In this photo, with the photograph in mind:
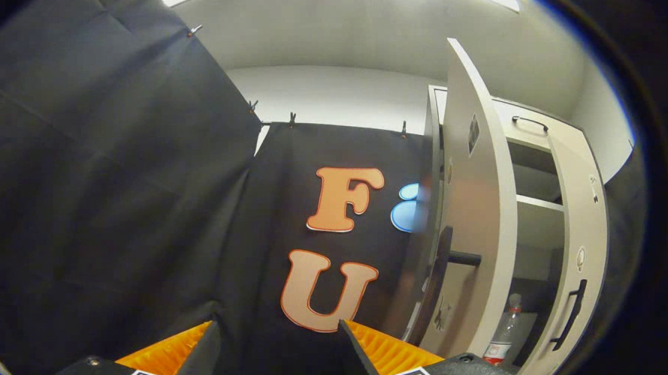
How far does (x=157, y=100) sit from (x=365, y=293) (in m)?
0.880

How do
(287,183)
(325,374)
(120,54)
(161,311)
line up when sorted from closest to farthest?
(120,54), (161,311), (325,374), (287,183)

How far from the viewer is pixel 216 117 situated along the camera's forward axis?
726mm

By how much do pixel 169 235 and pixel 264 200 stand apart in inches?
16.59

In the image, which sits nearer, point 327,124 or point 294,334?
point 294,334

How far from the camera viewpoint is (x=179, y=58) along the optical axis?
0.504 meters

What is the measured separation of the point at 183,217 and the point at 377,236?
0.610 metres

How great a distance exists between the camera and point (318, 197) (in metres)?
0.889

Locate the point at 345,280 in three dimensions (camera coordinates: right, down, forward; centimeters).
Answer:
(4.8, 33.6, 72.5)

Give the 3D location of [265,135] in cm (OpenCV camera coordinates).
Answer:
(-31.9, -29.2, 110.3)

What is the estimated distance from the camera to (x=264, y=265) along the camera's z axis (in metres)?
0.796

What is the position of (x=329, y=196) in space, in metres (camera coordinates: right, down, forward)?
(-0.016, 0.036, 0.884)

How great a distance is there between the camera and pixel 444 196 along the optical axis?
383 millimetres

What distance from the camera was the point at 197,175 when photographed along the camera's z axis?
2.084ft

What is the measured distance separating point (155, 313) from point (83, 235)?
0.323m

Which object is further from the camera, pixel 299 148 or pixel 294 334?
pixel 299 148

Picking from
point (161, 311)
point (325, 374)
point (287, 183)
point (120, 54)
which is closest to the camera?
point (120, 54)

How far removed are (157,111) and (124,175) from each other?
0.692ft

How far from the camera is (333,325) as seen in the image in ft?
2.183

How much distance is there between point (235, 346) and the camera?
24.90 inches

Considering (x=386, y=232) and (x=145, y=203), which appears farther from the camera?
(x=386, y=232)

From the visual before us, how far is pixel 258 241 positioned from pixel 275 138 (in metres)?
0.555

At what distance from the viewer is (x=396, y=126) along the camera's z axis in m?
1.030
